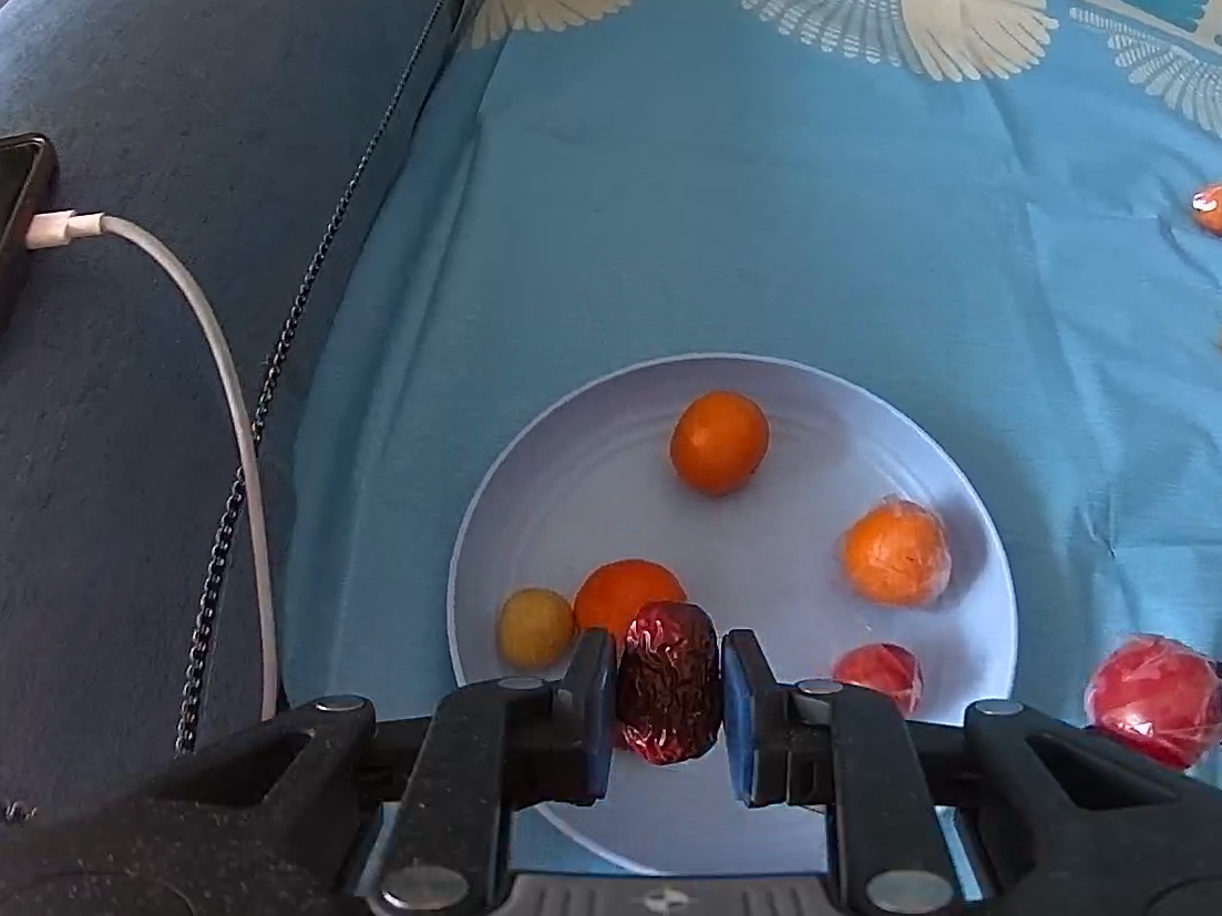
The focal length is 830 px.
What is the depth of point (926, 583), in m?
0.28
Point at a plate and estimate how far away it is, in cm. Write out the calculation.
Position in the image: (583, 491)
Opposite edges: (467, 508), (1003, 551)
Apparent size = sqrt((1003 - 467)^2 + (551 - 508)^2) = 538 px
Physical size: about 19.7 cm
Depth = focal length * physical size / apparent size = 830 * 19.7 / 538 = 30.4 cm
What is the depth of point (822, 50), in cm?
48.9
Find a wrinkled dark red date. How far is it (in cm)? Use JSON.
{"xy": [669, 676], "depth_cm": 13.9}
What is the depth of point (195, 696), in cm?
21.7
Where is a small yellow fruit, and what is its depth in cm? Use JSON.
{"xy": [533, 620], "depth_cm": 26.7}
